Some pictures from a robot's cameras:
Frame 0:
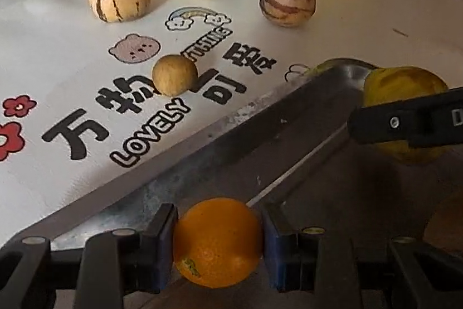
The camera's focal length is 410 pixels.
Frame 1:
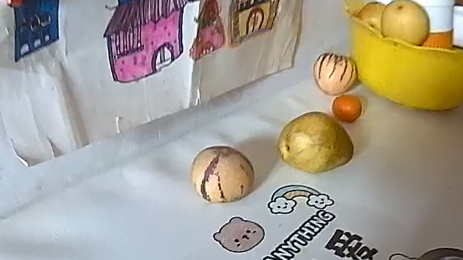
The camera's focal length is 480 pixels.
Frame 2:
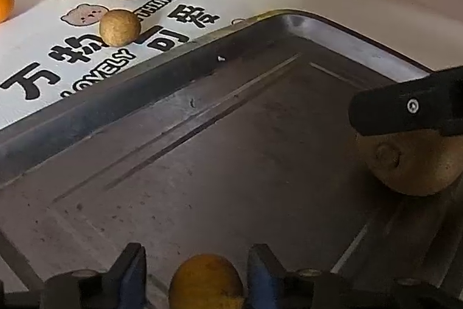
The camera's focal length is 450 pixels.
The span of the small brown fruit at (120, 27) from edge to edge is 3.0 centimeters.
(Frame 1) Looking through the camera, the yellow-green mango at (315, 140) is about 41.5 centimeters away.
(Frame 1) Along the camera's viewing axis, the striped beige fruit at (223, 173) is 37.1 centimeters out.
